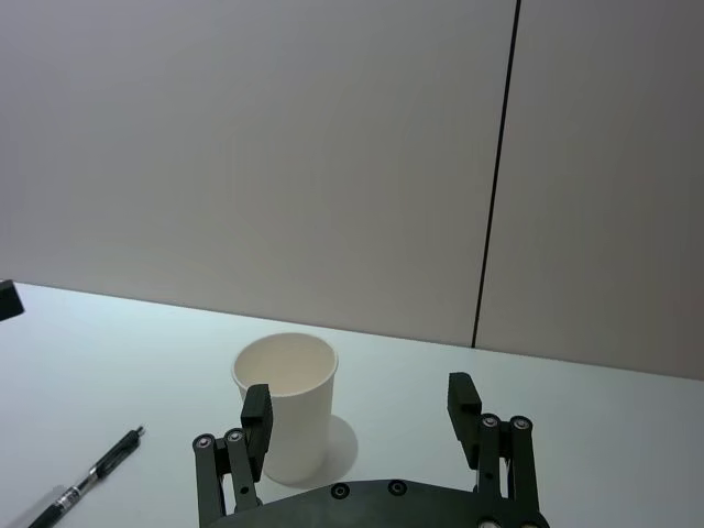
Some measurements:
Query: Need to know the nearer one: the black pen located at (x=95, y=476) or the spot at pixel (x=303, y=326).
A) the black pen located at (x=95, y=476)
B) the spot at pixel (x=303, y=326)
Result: A
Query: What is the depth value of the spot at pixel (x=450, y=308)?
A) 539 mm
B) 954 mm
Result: A
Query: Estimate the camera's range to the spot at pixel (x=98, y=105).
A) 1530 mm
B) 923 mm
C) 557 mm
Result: C
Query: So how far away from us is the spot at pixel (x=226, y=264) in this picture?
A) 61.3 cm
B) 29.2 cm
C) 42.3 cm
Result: A
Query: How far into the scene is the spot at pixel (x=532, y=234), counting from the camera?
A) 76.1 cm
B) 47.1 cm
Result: B
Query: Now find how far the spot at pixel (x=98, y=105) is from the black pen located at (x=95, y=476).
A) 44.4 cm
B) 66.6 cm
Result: A
